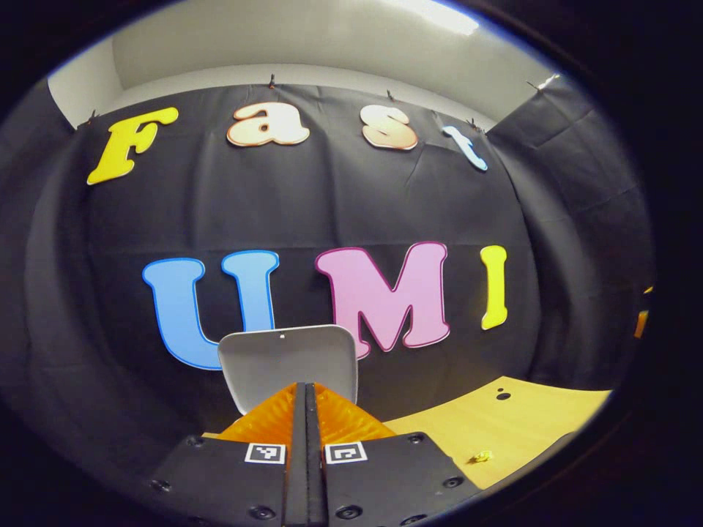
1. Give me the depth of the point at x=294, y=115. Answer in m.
0.574 m.
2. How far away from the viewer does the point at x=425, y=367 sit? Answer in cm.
59.1 cm.
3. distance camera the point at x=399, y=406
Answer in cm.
57.3 cm.
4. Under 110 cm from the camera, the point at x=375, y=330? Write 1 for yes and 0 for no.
1
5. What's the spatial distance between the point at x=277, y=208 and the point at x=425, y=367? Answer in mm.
629 mm.
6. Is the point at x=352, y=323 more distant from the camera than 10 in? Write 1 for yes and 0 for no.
1
